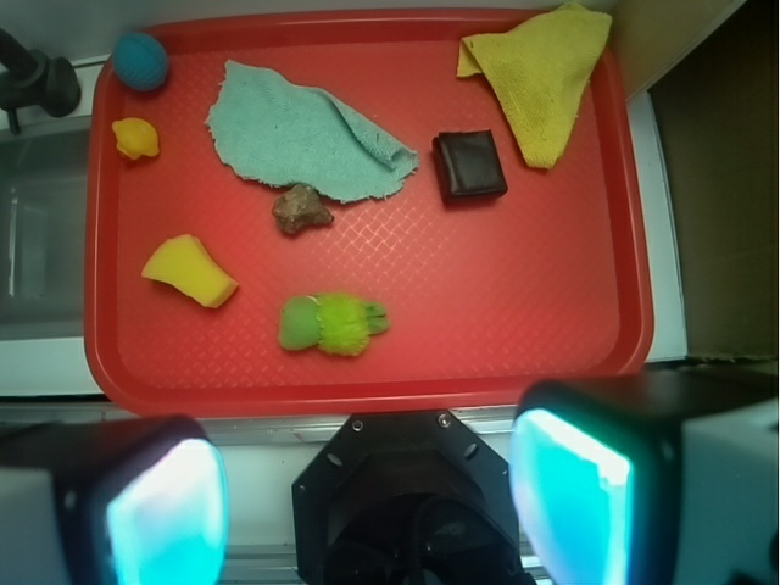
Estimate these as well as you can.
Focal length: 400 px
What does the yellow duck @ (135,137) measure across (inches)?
Roughly 1.1 in.
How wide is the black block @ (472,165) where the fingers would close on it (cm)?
The black block @ (472,165): about 4.4 cm.
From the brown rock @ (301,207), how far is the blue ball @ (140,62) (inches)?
About 6.4 in.
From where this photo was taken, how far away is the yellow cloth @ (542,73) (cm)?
About 28.6 cm from the camera.
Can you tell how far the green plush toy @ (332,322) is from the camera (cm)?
26.1 cm or so.
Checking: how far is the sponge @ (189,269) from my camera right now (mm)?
Maybe 272 mm.
